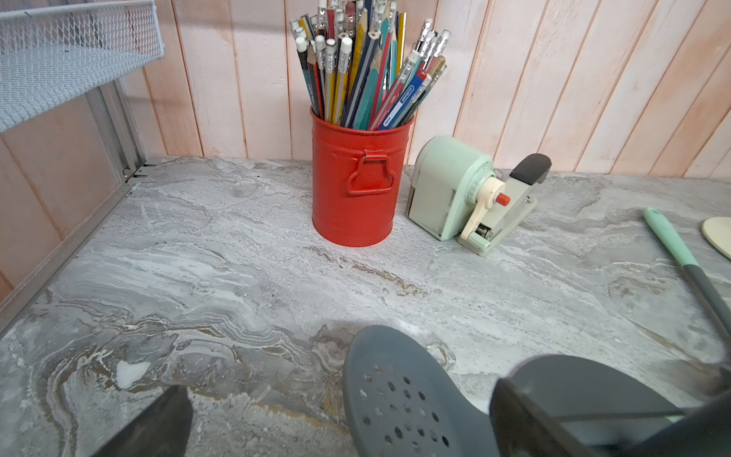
- the sharpener at column 449, row 185 z-depth: 291 millimeters
- the spot at column 406, row 420 z-depth: 170 millimeters
- the spot at column 519, row 305 z-depth: 276 millimeters
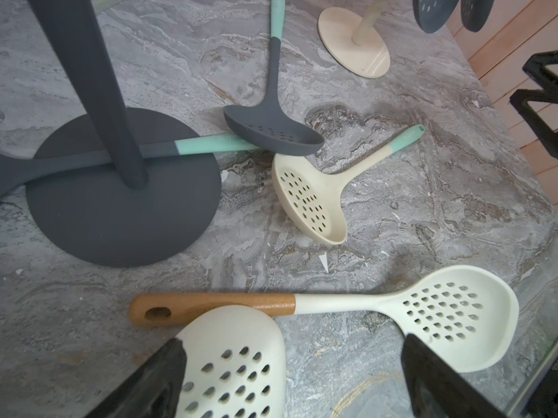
- the cream skimmer bowl at column 233, row 362 z-depth: 154 millimeters
- the spot at column 373, row 224 z-depth: 276 millimeters
- the spot at column 32, row 169 z-depth: 184 millimeters
